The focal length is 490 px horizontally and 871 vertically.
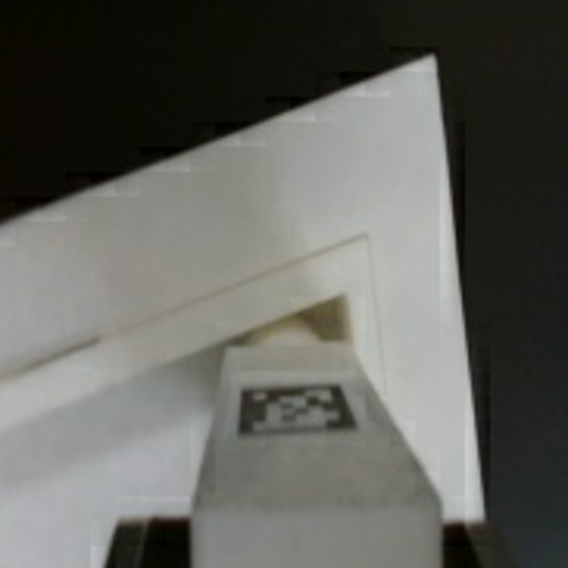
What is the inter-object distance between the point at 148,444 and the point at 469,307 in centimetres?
10.0

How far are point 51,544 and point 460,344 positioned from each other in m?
0.124

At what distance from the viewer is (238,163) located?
119mm

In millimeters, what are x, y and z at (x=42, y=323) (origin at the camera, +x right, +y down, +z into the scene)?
(-60, 5, 120)

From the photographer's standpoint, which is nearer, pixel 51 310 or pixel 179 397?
pixel 51 310

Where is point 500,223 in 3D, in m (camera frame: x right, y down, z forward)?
(0.064, -0.010, 0.149)

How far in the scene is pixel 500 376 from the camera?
0.152 m

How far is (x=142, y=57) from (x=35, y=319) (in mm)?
52

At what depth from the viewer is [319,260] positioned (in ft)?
0.399

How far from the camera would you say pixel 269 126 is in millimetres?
119

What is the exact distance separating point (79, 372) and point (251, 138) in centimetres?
5.4

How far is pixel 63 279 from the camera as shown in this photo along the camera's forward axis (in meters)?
0.120

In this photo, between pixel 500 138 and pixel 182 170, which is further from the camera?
pixel 500 138

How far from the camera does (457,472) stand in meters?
0.126

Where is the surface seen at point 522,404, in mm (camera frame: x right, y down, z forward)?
(73, 21, 153)

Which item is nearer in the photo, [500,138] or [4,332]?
[4,332]

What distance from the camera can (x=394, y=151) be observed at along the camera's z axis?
0.120 meters

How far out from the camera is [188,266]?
0.395 feet

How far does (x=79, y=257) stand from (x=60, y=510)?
5.6cm

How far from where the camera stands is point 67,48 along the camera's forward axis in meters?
0.143

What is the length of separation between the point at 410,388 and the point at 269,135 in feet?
0.163
